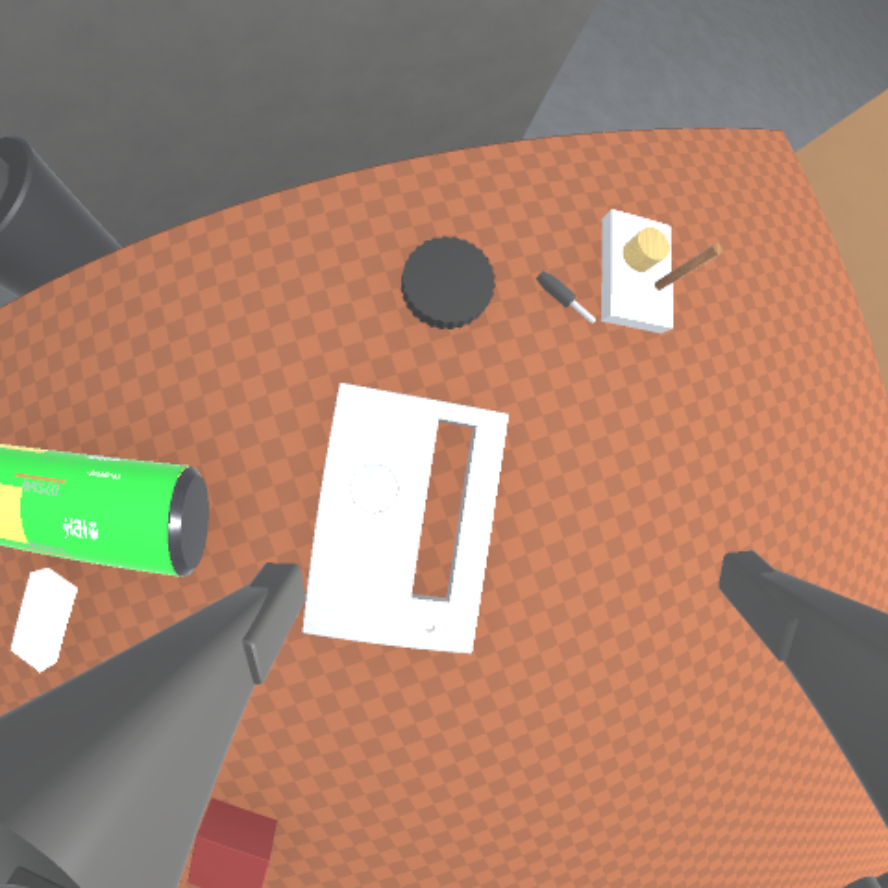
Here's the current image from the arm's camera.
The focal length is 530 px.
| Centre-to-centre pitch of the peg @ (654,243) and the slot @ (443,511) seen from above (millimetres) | 191 |
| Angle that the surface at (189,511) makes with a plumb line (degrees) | 1 |
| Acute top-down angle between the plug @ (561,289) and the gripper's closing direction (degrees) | 38 |
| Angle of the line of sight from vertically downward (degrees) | 9 |
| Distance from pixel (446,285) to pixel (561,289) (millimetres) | 67 |
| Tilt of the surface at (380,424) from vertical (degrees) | 90 |
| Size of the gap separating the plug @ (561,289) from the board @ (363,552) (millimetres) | 74 |
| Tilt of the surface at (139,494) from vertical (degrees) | 63 |
